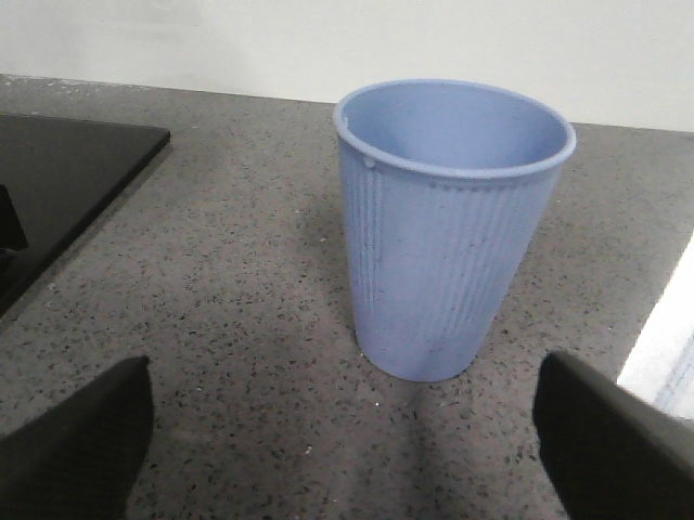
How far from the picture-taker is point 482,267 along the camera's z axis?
0.564 ft

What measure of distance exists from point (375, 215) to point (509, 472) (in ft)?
0.351

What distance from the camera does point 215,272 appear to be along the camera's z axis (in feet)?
0.913

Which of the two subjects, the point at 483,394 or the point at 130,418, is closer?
the point at 130,418

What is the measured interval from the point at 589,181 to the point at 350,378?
0.254 metres

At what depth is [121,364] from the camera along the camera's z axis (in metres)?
0.099

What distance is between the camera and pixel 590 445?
86mm

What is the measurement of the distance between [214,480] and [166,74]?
1.304 ft

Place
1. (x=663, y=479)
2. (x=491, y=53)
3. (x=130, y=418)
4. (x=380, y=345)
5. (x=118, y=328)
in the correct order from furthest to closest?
(x=491, y=53) > (x=118, y=328) > (x=380, y=345) > (x=130, y=418) > (x=663, y=479)

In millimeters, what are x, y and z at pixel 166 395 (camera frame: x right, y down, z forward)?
(-71, 59, 214)

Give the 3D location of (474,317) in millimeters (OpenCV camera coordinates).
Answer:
(47, 25, 193)

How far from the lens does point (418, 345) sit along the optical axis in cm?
20.2

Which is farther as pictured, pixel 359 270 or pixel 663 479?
pixel 359 270

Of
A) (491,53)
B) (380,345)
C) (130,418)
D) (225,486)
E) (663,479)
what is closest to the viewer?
(663,479)

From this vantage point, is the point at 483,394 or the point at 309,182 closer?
the point at 483,394

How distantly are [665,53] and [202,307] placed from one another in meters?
0.401

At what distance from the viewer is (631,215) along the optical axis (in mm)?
349

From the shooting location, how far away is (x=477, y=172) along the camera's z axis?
149 millimetres

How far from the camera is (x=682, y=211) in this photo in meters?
0.357

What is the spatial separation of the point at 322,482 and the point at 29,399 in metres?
0.119

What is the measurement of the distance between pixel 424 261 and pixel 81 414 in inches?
4.39

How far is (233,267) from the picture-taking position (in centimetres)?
28.3

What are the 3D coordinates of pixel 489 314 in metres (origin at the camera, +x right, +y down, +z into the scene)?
(0.054, 0.025, 0.199)
